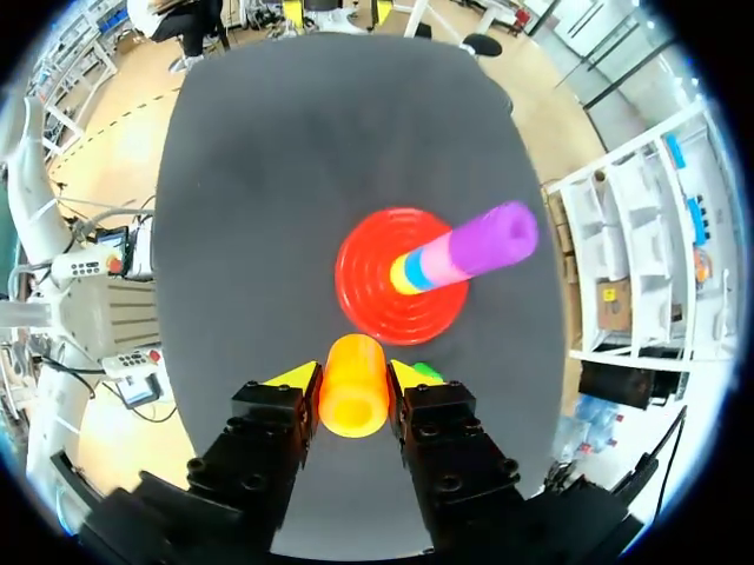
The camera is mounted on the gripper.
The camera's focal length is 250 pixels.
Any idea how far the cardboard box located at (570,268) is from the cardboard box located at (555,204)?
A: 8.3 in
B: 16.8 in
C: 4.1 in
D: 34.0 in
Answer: B: 16.8 in
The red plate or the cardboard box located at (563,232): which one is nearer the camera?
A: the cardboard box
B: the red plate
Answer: B: the red plate
